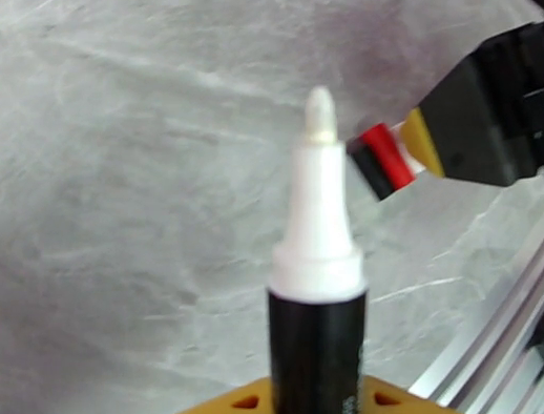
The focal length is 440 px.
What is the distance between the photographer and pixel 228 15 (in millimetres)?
239

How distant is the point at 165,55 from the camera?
0.220 meters

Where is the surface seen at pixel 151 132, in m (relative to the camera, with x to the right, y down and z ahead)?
(-0.060, -0.035, 0.210)

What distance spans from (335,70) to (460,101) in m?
0.099

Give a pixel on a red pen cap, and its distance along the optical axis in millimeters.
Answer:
(389, 158), 238 millimeters

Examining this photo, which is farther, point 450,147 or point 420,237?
point 420,237

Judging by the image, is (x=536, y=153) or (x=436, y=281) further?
(x=436, y=281)

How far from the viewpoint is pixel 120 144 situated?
8.00 inches

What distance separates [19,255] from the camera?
0.175m

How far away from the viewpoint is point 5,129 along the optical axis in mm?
183

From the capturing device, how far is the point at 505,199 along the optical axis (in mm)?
285

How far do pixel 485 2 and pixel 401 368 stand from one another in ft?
1.068

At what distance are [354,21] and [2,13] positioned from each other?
0.737ft

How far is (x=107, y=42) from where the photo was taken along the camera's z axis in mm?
210

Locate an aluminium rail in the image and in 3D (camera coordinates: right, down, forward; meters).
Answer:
(520, 317), at (0.173, 0.082, 0.268)

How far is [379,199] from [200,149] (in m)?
0.099

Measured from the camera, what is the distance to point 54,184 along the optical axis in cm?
18.8

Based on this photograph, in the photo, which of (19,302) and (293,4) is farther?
(293,4)

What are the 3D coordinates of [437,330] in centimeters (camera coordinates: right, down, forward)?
(9.6, 7.5, 24.0)
